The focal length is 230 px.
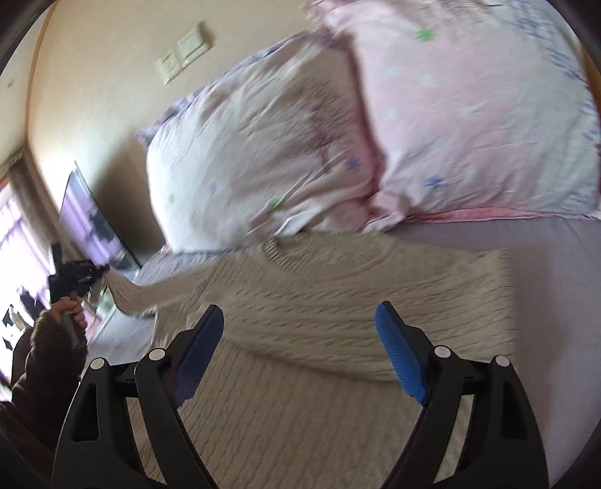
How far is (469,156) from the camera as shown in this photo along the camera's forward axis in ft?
0.623

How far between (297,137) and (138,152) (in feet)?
2.124

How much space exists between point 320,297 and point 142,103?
2.337 ft

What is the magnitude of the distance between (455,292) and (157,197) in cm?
57.2

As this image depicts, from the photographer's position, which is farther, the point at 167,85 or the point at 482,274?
the point at 167,85

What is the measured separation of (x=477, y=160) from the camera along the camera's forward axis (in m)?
0.187

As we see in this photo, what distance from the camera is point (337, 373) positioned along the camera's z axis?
0.615 feet

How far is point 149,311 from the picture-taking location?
1.228ft

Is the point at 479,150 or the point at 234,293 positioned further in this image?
the point at 234,293

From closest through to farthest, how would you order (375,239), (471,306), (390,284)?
(471,306), (390,284), (375,239)

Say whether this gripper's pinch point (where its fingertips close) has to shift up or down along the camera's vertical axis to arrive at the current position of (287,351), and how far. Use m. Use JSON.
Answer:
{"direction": "down", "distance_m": 0.075}

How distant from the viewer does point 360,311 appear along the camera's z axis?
23.4 cm

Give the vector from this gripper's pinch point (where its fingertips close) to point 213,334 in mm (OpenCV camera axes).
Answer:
(-38, 1, -41)

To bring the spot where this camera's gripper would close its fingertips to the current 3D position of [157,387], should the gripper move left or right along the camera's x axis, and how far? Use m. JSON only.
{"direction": "left", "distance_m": 0.043}

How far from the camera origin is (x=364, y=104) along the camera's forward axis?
265 millimetres

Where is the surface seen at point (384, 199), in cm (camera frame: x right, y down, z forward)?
(11.4, -6.3, 29.9)

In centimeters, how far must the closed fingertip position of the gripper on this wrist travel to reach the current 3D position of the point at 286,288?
17.6

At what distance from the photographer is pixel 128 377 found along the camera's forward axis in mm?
53

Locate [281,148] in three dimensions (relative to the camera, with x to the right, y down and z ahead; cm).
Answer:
(-2.6, -13.4, 29.9)

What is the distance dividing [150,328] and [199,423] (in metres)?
0.244

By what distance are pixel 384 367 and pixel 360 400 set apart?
36 mm

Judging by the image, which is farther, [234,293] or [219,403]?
[234,293]

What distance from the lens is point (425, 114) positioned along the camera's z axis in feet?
0.649

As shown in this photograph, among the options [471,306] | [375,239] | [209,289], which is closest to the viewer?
[471,306]

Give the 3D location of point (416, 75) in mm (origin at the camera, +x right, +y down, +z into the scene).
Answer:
(128, -189, 181)

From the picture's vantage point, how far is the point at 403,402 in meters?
0.142

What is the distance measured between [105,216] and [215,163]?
935mm
